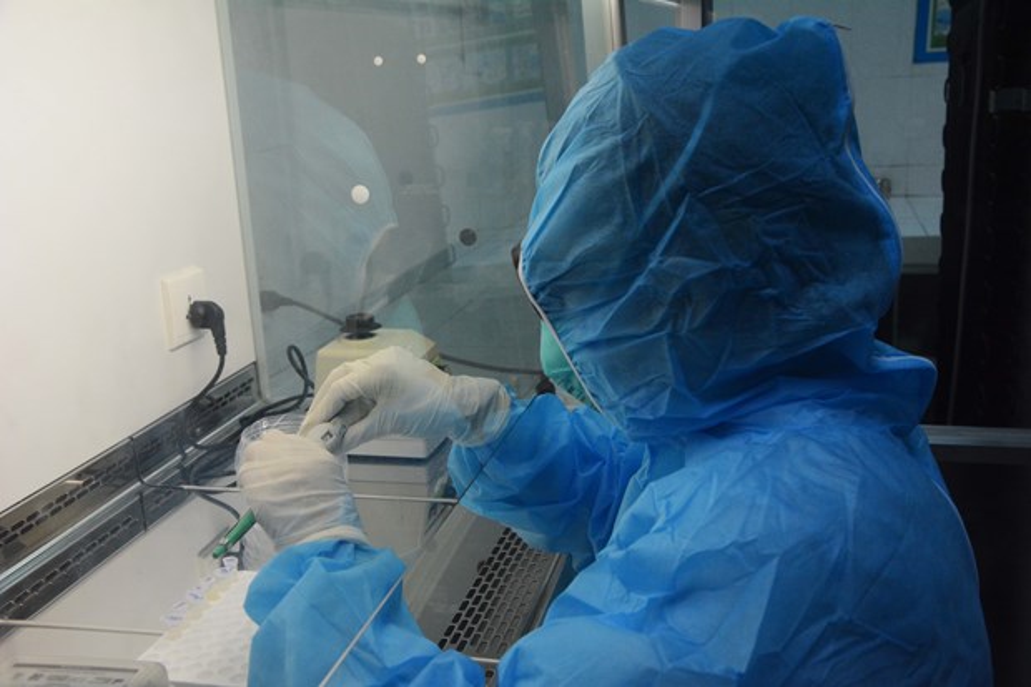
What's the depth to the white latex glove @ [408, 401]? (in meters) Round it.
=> About 1.31 meters
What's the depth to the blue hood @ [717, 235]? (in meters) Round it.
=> About 1.12 meters
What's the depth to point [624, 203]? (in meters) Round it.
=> About 1.13 meters
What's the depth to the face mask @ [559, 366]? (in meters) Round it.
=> About 1.30 meters
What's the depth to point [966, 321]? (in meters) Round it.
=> About 1.89 meters
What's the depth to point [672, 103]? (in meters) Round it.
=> About 1.12 meters
